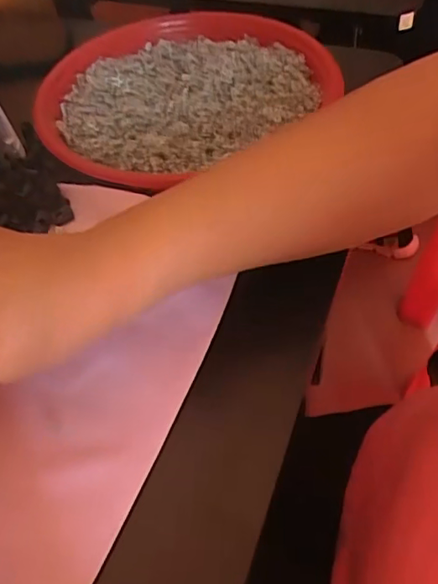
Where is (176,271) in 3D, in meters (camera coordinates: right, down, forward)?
(-0.021, -0.010, 0.276)

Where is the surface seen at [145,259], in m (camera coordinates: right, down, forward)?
(-0.035, -0.015, 0.264)

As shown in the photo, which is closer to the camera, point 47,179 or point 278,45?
point 47,179

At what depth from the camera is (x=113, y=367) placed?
313 millimetres

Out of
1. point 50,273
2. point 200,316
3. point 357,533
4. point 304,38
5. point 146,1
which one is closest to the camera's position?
point 50,273

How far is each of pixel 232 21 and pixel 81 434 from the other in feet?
1.305

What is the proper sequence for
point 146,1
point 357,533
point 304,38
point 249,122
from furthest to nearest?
point 146,1, point 304,38, point 249,122, point 357,533

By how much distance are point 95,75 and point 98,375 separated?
0.927 ft

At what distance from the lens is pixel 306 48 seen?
0.470 meters

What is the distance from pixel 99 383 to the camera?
306 mm

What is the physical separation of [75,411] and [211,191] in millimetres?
135

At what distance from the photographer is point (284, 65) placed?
0.469 metres

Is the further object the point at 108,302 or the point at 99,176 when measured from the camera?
the point at 99,176

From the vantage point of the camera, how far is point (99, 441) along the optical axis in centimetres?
28.4

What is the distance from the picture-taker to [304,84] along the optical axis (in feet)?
1.479

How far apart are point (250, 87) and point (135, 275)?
0.251 m

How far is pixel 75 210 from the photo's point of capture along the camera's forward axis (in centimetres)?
39.8

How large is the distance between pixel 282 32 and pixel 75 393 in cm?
36.5

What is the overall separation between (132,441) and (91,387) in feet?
0.134

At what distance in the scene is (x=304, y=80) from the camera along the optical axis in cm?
45.4

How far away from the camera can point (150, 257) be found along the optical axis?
0.264m

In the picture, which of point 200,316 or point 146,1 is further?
point 146,1

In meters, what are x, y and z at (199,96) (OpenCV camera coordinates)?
(-0.015, -0.153, 0.442)
